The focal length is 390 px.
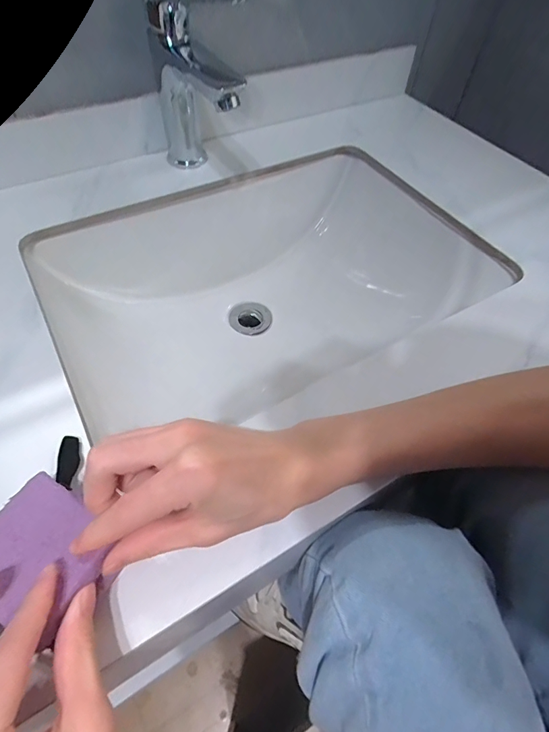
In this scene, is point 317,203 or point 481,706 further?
point 317,203

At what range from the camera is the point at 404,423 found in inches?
9.84

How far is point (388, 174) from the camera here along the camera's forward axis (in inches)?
19.92

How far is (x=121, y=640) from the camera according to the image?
8.51 inches

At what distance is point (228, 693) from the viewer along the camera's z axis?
2.723 feet

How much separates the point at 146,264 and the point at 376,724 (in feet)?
1.67

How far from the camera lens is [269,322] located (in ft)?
1.81

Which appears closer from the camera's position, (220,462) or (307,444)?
(220,462)

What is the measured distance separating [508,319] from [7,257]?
0.47 m

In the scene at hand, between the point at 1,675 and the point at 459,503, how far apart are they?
0.27 m

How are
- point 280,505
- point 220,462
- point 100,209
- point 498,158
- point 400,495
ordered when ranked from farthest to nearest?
1. point 498,158
2. point 100,209
3. point 400,495
4. point 280,505
5. point 220,462

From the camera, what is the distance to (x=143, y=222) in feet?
1.68

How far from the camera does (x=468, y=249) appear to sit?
450 mm

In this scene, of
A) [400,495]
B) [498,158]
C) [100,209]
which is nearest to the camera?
[400,495]

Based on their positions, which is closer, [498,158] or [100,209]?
[100,209]

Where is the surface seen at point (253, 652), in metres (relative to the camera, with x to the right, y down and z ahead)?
(-0.044, 0.620, 0.845)

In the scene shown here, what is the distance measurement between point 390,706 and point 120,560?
16.8cm

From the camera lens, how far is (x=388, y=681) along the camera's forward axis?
214mm

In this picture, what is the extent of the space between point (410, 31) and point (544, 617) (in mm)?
743

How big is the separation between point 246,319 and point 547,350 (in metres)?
0.35

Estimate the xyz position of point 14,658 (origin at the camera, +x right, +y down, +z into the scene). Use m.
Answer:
(-0.107, 0.120, 0.161)

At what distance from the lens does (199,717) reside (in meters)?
0.81

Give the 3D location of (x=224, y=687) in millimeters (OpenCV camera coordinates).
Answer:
(-107, 686, 834)
